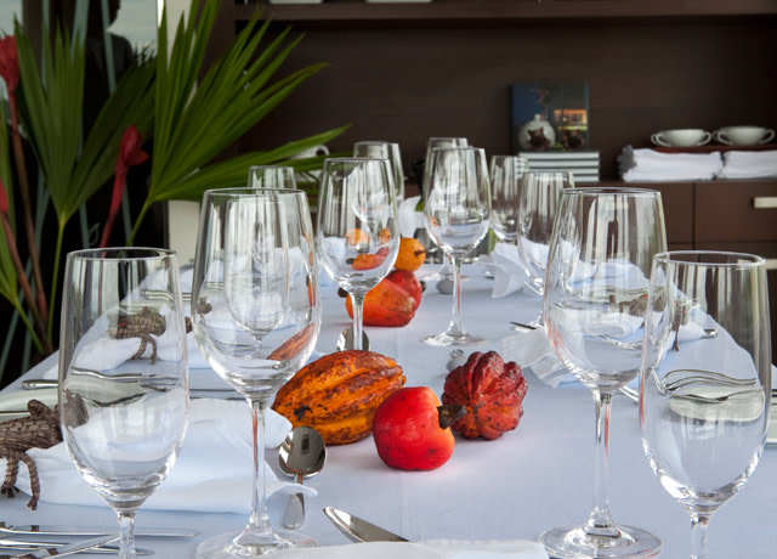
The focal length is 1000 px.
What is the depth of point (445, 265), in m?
1.883
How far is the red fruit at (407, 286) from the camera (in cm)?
132.0
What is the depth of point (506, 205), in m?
1.497
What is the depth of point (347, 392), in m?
0.810
